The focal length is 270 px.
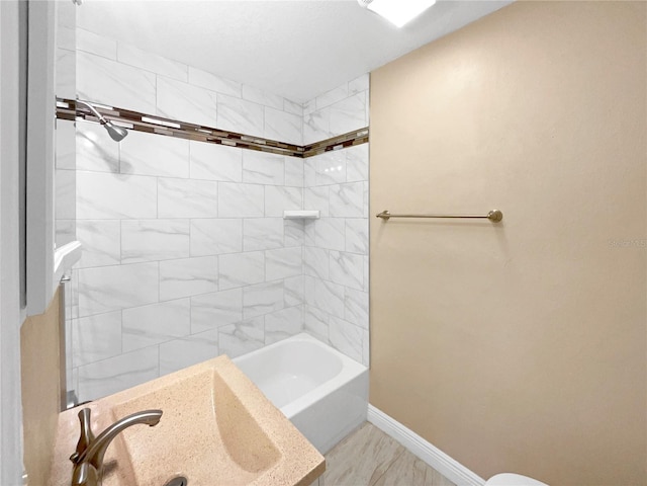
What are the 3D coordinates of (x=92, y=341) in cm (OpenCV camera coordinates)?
(-127, 54, 149)

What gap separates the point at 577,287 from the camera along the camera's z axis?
3.66ft

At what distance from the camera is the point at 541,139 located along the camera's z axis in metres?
1.19

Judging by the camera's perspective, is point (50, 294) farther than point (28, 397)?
No

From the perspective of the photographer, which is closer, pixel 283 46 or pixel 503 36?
pixel 503 36

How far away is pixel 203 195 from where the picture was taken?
185 centimetres

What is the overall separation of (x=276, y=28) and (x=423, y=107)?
91cm

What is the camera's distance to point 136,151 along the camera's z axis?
62.8 inches

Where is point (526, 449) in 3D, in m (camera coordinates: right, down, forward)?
(0.95, 0.97, 1.27)

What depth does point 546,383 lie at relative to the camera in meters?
1.21

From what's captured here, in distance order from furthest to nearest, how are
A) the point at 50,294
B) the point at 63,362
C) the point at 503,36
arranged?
the point at 503,36, the point at 63,362, the point at 50,294

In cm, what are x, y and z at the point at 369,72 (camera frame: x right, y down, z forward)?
(31, -117, 185)

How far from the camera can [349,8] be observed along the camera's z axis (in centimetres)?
130

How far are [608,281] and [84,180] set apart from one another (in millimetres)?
2457

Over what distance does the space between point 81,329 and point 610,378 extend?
96.8 inches

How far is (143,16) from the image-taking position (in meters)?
1.35

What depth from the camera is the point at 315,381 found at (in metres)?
2.22

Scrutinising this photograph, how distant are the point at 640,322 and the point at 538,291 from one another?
0.31 metres

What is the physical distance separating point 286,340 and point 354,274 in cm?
89

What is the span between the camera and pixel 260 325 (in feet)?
7.17

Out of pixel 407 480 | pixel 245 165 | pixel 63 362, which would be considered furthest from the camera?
pixel 245 165

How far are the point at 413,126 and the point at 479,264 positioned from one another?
885mm

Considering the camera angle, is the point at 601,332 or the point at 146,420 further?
the point at 601,332
